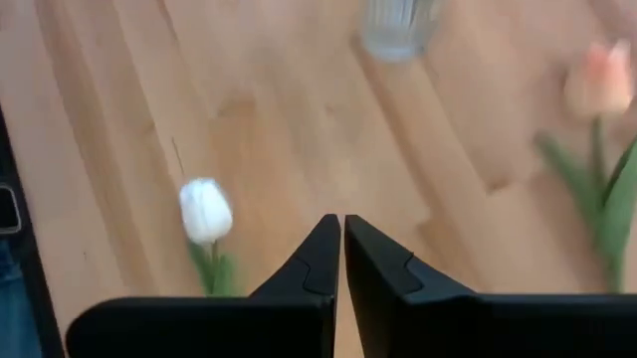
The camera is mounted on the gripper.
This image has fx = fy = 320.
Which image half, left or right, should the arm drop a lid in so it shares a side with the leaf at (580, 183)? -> Right.
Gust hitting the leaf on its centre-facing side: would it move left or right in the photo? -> Right.
